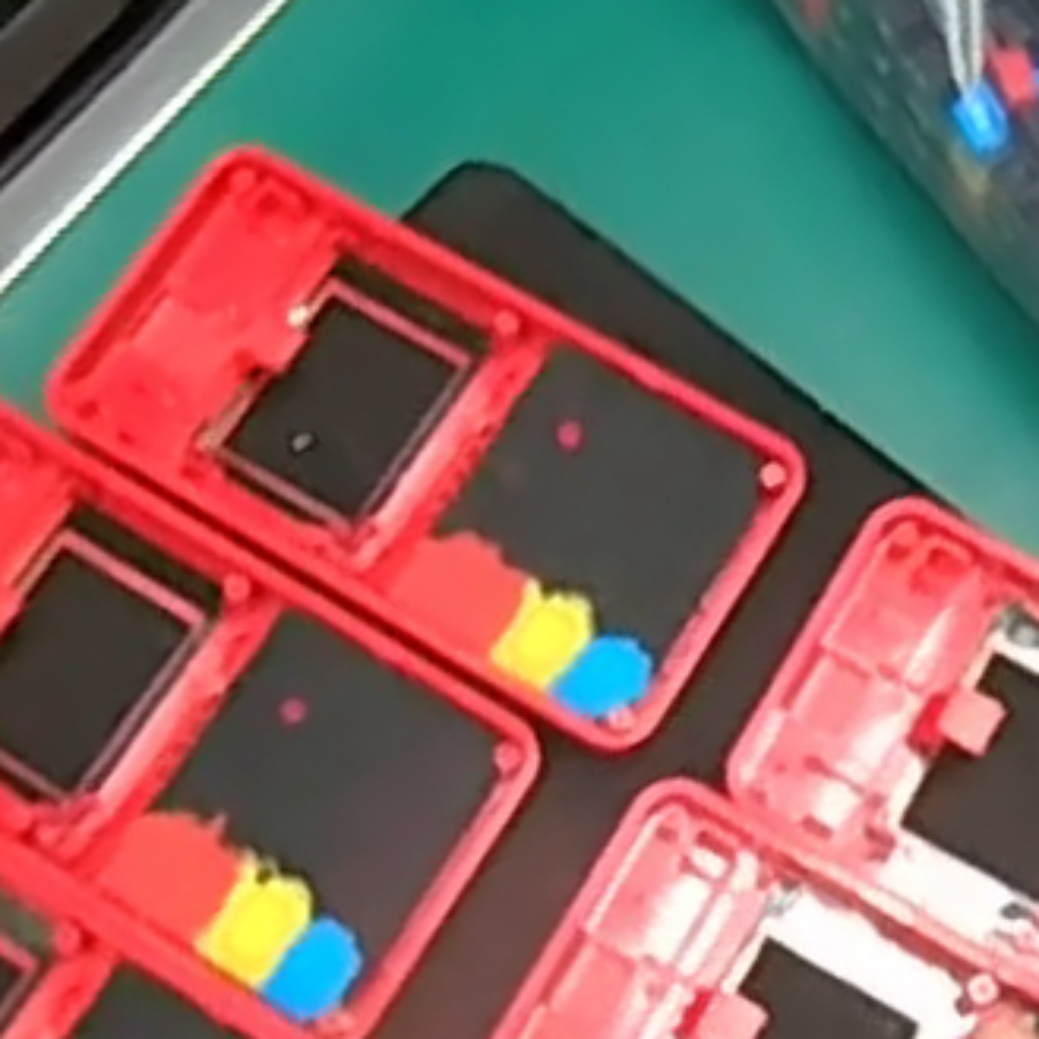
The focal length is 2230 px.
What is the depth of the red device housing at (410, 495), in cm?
38.7
